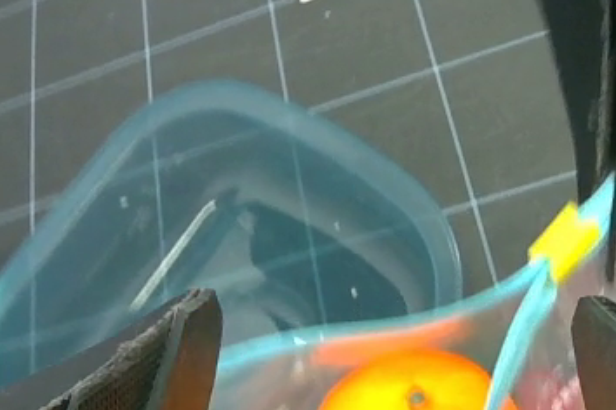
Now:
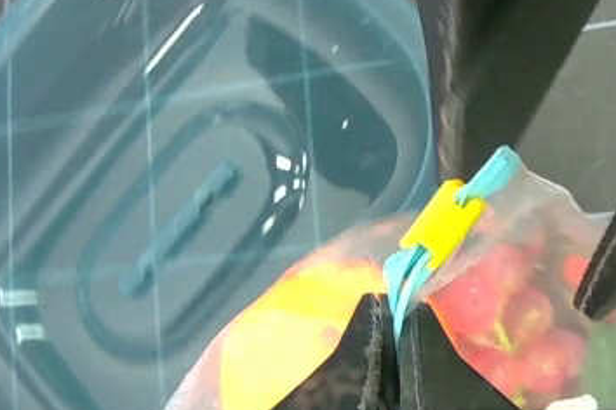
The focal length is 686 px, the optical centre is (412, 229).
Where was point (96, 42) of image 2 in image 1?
[115, 249]
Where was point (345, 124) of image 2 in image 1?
[353, 290]
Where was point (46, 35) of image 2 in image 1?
[68, 249]
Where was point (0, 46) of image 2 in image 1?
[26, 265]
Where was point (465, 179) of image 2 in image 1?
moved
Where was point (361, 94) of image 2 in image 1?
[365, 262]
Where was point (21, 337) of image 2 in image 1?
out of view
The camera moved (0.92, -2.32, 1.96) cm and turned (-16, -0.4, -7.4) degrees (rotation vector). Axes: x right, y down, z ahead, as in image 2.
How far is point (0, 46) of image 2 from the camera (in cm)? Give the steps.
In image 1: (26, 265)
Lens distortion: small
Corrected for the turn = (26, 265) rotated by (16, 0.4, 7.4) degrees = (30, 19)
Disparity in x = 30 − 0 = 30 px
Pixels from centre = 30 − 412 = -382 px
Depth = (focal length × move right − pixels from centre × move ahead) ÷ disparity = (686 × 0.92 − (-382) × 1.96) ÷ 30 = (631.12 − (-748.72)) ÷ 30 = 1379.84 ÷ 30 = 46.0 cm
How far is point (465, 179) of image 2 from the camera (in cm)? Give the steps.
In image 1: it moved, so can't triangulate
Depth by eye ≈ 13.3 cm
